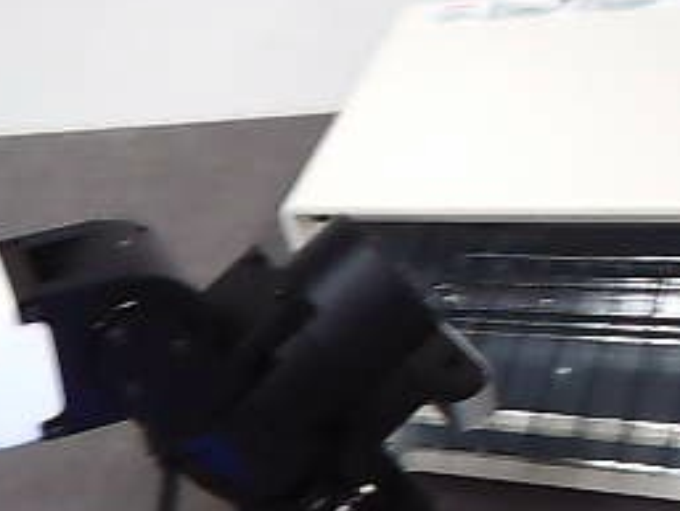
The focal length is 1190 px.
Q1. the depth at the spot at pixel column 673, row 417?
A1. 63.9 cm

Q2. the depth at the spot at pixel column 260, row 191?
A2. 98.7 cm

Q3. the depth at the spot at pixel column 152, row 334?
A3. 39.7 cm

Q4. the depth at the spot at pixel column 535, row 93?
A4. 62.8 cm

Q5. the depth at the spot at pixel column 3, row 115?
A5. 115.2 cm

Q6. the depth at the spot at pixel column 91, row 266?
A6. 39.2 cm

